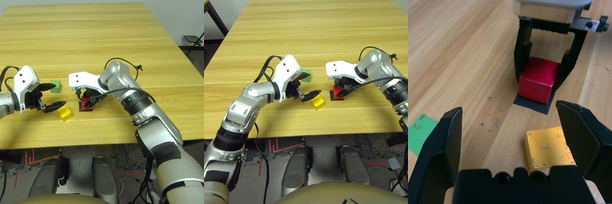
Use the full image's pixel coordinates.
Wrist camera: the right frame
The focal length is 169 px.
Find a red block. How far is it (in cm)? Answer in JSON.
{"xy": [539, 79], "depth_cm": 20.7}
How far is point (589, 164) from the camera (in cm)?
8.0
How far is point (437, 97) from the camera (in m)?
0.265
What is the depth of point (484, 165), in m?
0.197
